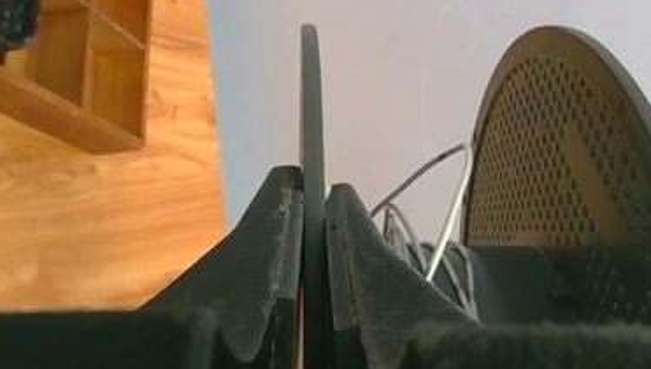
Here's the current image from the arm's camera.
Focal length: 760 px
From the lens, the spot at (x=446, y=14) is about 89.1 centimeters away.
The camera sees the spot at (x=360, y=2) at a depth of 92.1 centimeters.
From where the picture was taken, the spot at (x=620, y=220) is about 14.8 centimeters away.
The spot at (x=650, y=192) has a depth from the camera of 14.0 centimeters.
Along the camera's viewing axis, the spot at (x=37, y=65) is 56.1 centimeters out.
